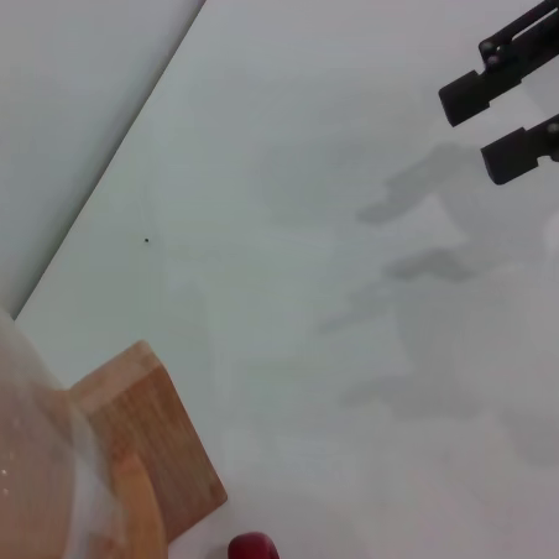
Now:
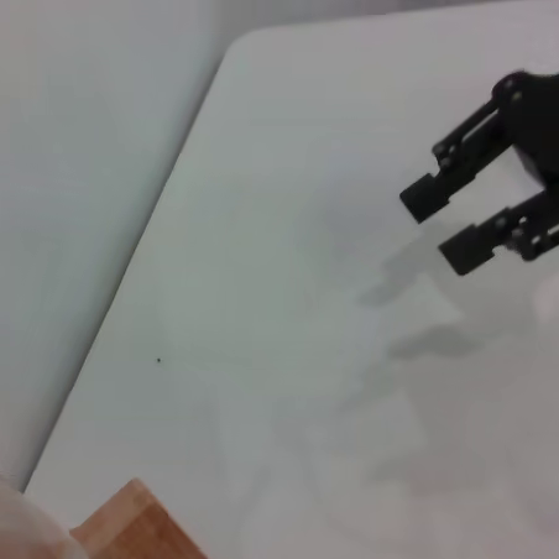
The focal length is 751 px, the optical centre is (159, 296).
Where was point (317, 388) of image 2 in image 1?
[308, 295]
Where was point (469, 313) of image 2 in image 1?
[473, 240]
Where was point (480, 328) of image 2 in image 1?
[482, 256]
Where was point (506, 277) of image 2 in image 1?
[514, 209]
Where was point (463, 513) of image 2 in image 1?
[443, 431]
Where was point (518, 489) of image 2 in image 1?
[502, 414]
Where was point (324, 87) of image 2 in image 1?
out of view
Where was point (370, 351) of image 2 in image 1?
[367, 265]
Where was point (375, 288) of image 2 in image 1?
[380, 204]
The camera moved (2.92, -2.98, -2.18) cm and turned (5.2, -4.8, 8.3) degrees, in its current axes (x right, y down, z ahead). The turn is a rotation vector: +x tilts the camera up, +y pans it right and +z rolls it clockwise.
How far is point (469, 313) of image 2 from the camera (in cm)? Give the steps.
Match in image 1: (473, 240)
Lens distortion: small
With the camera's turn undone = (473, 240) rotated by (-5.2, 4.8, -8.3) degrees = (541, 256)
Parallax in x = 541 - 469 = 72 px
Pixels from centre = 541 - 159 = 382 px
Depth = (focal length × move right - pixels from centre × move ahead) / parallax = (751 × 2.92 - 382 × (-2.18)) / 72 = (2192.92 - (-832.76)) / 72 = 3025.68 / 72 = 42.0 cm
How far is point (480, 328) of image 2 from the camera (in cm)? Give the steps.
Match in image 1: (482, 256)
Lens distortion: small
With the camera's turn undone = (482, 256) rotated by (-5.2, 4.8, -8.3) degrees = (553, 271)
Parallax in x = 553 - 480 = 73 px
Pixels from centre = 553 - 159 = 394 px
Depth = (focal length × move right - pixels from centre × move ahead) / parallax = (751 × 2.92 - 394 × (-2.18)) / 73 = (2192.92 - (-858.92)) / 73 = 3051.84 / 73 = 41.8 cm
